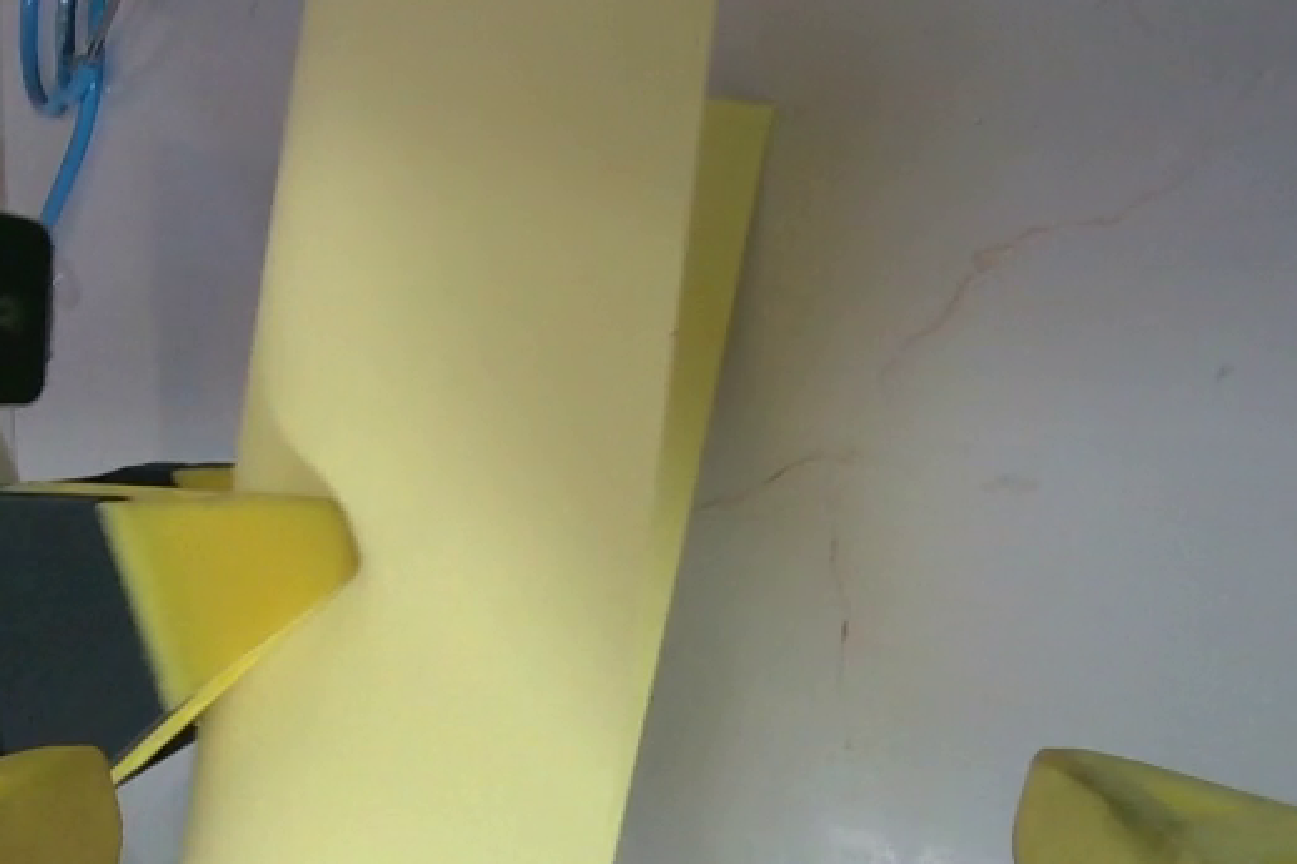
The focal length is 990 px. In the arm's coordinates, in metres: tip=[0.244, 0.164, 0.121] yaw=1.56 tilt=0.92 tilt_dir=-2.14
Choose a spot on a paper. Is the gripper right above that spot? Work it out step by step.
Paper: pixel (416, 772)
Where the gripper would land: (1046, 634)
Error right in the picture ≈ -0.075 m
Error up in the picture ≈ -0.027 m
Picture right, in the arm's axes = (cos(yaw), sin(yaw)) = (cos(1.56), sin(1.56)) = (0.011, 1.000)
Picture up, in the arm's axes = (-sin(yaw), cos(yaw)) = (-1.000, 0.011)
Move = error right * picture right + error up * picture up = -0.075 * (0.011, 1.000) + (-0.027) * (-1.000, 0.011) = (0.026, -0.075) m
Target = tip + move = (0.244, 0.164) + (0.026, -0.075) = (0.270, 0.089) m
Distance to move = sqrt(0.026^2 + (-0.075)^2) = 0.079 m
Lined up (within 0.02 m)? 0.079 >= 0.02, so no
